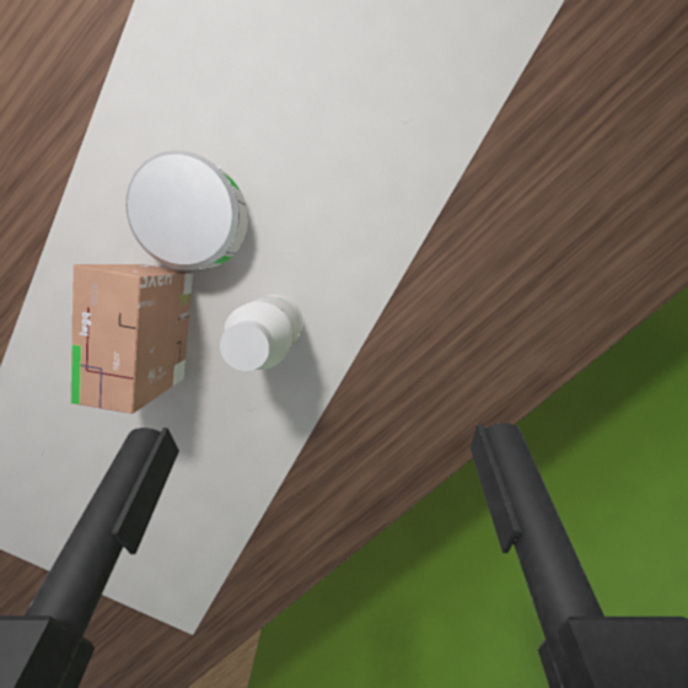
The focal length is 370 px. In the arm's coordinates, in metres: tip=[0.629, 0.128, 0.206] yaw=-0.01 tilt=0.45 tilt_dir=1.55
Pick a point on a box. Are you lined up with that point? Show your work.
Box: at (127, 333)
Where the gripper would land: (340, 323)
Offset right in the image ≈ -0.139 m
Offset up in the image ≈ 0.009 m (measured parallel to the ground, though from here the point appears below the landing spot)
Image right, in the arm's axes = (cos(yaw), sin(yaw)) = (cos(-0.01), sin(-0.01)) = (1.000, -0.010)
Image up, in the arm's axes = (-sin(yaw), cos(yaw)) = (0.010, 1.000)
Move = offset right × image right + offset up × image up = -0.139 × (1.000, -0.010) + 0.009 × (0.010, 1.000) = (-0.139, 0.010) m
New position = tip + move = (0.629, 0.128) + (-0.139, 0.010) = (0.490, 0.138) m
Length of the move = √((-0.139)² + 0.010²) = 0.139 m
Lined up (within 0.02 m)? 0.139 ≥ 0.02, so no
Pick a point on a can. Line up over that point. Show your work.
Can: at (186, 210)
Where the gripper would land: (340, 323)
Offset right in the image ≈ -0.111 m
Offset up in the image ≈ 0.092 m
Image right, in the arm's axes = (cos(yaw), sin(yaw)) = (cos(-0.01), sin(-0.01)) = (1.000, -0.010)
Image up, in the arm's axes = (-sin(yaw), cos(yaw)) = (0.010, 1.000)
Move = offset right × image right + offset up × image up = -0.111 × (1.000, -0.010) + 0.092 × (0.010, 1.000) = (-0.110, 0.093) m
New position = tip + move = (0.629, 0.128) + (-0.110, 0.093) = (0.519, 0.221) m
Length of the move = √((-0.110)² + 0.093²) = 0.144 m
Already lined up (within 0.02 m)? 0.144 ≥ 0.02, so no
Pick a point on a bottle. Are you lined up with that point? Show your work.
Bottle: at (261, 333)
Where the gripper would land: (340, 323)
Offset right in the image ≈ -0.045 m
Offset up in the image ≈ 0.011 m (measured parallel to the ground, though from here the point appears below the landing spot)
Image right, in the arm's axes = (cos(yaw), sin(yaw)) = (cos(-0.01), sin(-0.01)) = (1.000, -0.010)
Image up, in the arm's axes = (-sin(yaw), cos(yaw)) = (0.010, 1.000)
Move = offset right × image right + offset up × image up = -0.045 × (1.000, -0.010) + 0.011 × (0.010, 1.000) = (-0.045, 0.011) m
New position = tip + move = (0.629, 0.128) + (-0.045, 0.011) = (0.584, 0.139) m
Length of the move = √((-0.045)² + 0.011²) = 0.046 m
Lined up (within 0.02 m)? 0.046 ≥ 0.02, so no
